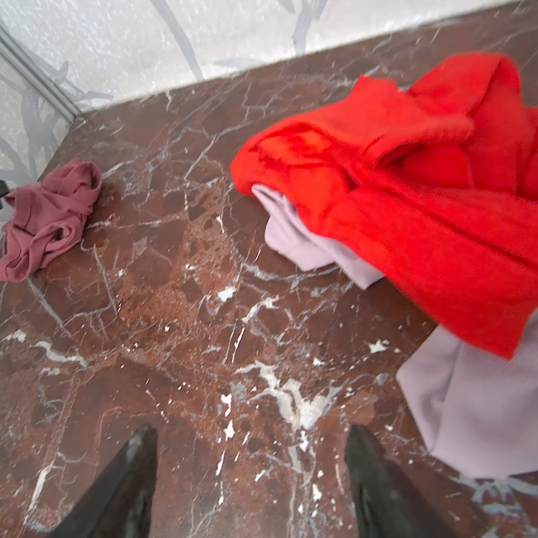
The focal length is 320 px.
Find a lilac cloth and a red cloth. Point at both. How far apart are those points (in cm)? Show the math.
Lilac cloth: pixel (311, 250), depth: about 30.3 cm
Red cloth: pixel (437, 175), depth: about 22.2 cm
Offset in the image plane: about 8.6 cm
Depth offset = 30.3 - 22.2 = 8.1 cm
Total distance = sqrt(offset in the image plane^2 + depth offset^2) = sqrt(8.6^2 + 8.1^2) = 11.8 cm
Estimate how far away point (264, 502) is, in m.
0.244
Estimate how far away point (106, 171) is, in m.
0.580
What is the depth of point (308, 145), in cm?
26.9
